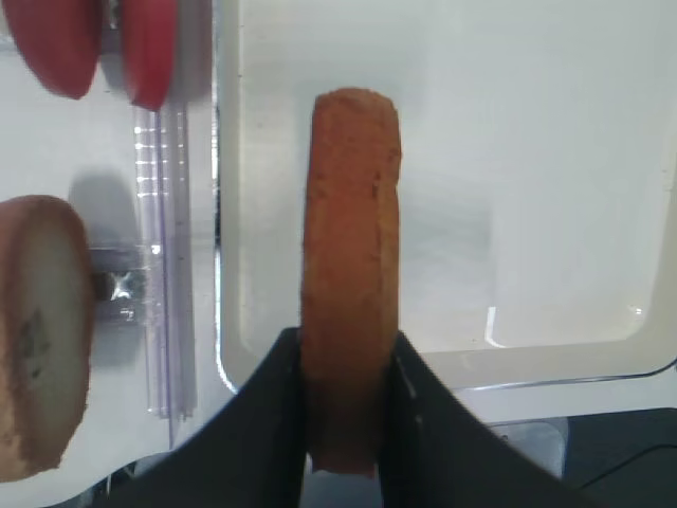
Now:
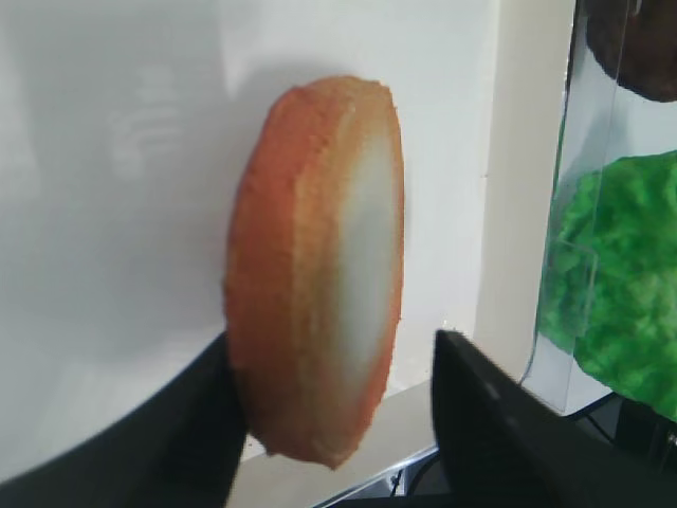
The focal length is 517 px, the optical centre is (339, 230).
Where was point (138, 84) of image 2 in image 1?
[464, 96]
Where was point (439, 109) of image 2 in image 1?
[636, 134]
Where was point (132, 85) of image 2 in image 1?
[461, 97]
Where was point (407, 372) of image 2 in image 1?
[591, 327]
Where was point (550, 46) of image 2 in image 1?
out of view
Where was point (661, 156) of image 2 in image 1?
out of view
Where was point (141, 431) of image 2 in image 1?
on the gripper
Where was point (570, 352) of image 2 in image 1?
out of view
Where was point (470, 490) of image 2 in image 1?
on the gripper
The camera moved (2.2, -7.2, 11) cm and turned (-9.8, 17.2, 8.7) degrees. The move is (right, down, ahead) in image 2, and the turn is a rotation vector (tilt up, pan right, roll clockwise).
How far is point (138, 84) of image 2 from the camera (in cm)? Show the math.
Same point in image 1: (464, 96)
Lens distortion: small
Without the rotation = (464, 96) rotated by (9.8, -17.2, -8.7) degrees = (280, -6)
Disparity in x = 280 - 138 = 142 px
Pixels from centre = 280 - 339 = -59 px
Depth = (focal length * move right - pixels from centre * move ahead) / disparity = (517 * 2.2 - (-59) * 11) / 142 = (1137.4 - (-649)) / 142 = 1786.4 / 142 = 12.6 cm
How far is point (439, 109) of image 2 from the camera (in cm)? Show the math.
Same point in image 1: (636, 134)
Lens distortion: small
Without the rotation = (636, 134) rotated by (9.8, -17.2, -8.7) degrees = (442, 24)
Disparity in y = 24 - 109 = -85 px
Pixels from centre = 24 - 230 = -206 px
Depth = (focal length * move down - pixels from centre * move ahead) / disparity = (517 * (-7.2) - (-206) * 11) / (-85) = (-3722.4 - (-2266)) / (-85) = -1456.4 / (-85) = 17.1 cm
